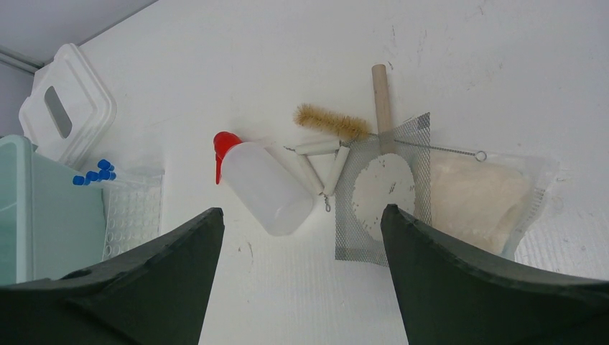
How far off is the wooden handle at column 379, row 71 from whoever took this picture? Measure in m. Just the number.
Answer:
0.316
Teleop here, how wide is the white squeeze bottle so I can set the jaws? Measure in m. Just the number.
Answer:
0.057
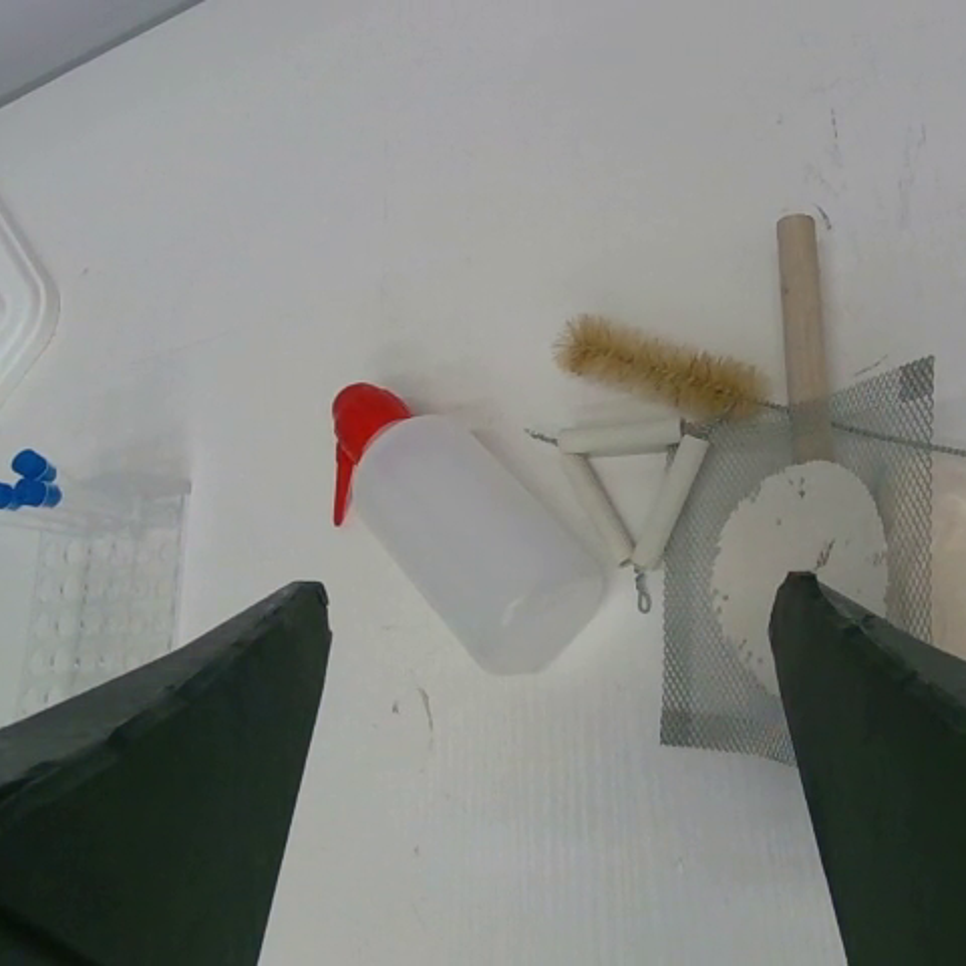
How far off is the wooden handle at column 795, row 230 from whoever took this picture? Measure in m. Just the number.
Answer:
0.312
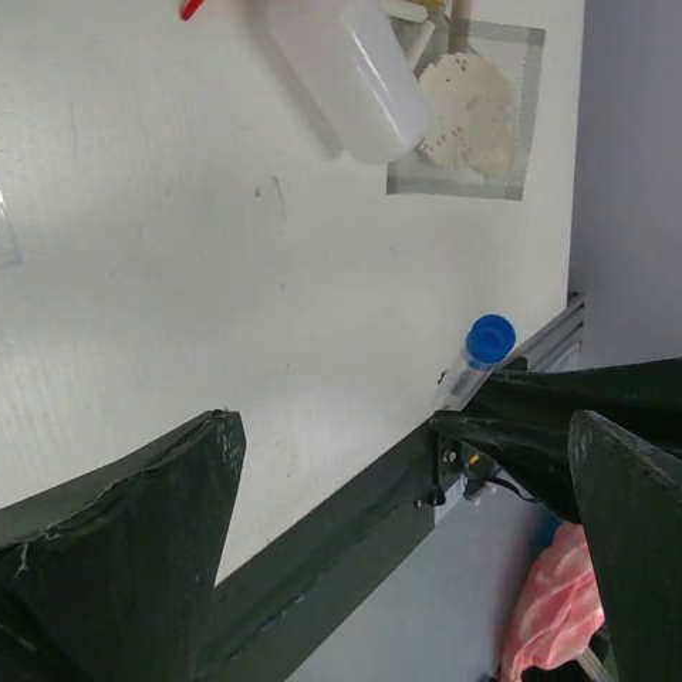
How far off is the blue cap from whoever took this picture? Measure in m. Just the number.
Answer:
0.176
